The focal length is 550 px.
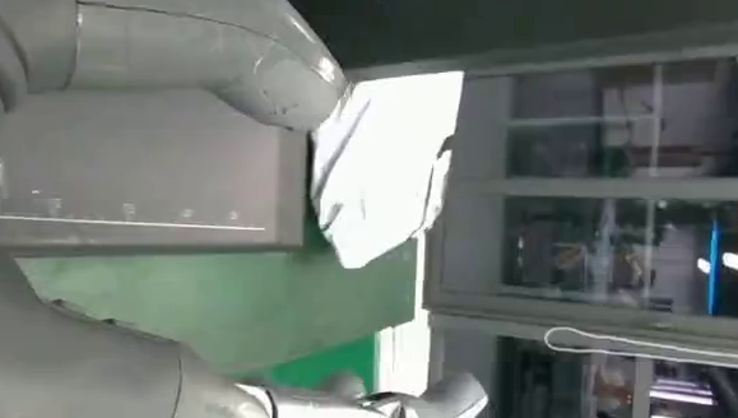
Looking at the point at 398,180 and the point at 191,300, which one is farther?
the point at 398,180

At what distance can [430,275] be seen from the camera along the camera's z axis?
2505 millimetres

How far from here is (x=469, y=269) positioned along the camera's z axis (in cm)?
258.9

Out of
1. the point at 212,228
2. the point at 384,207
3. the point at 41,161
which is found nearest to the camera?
the point at 41,161

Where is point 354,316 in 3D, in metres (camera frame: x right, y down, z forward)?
(-0.018, 0.133, 0.672)

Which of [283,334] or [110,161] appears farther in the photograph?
[283,334]

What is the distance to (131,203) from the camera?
0.338 metres

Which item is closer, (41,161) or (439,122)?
(41,161)

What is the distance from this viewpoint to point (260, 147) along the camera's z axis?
1.476ft

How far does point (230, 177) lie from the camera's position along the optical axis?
0.417 metres

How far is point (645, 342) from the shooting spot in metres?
2.108

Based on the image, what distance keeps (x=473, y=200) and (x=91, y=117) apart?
234.6cm

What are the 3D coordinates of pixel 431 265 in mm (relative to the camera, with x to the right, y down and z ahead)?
(279, 259, 2503)

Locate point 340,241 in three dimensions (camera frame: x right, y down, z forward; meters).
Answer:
(-0.029, 0.033, 0.558)

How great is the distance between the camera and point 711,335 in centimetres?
206.1

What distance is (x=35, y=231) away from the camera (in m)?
0.283

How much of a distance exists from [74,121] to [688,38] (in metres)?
0.362

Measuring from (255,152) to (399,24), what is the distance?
0.148 meters

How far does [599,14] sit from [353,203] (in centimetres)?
27.7

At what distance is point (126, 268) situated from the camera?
375mm

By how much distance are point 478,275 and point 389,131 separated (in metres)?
2.115

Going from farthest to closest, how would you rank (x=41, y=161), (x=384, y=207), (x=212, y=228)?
(x=384, y=207), (x=212, y=228), (x=41, y=161)

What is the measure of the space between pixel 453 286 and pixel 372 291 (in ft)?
6.409
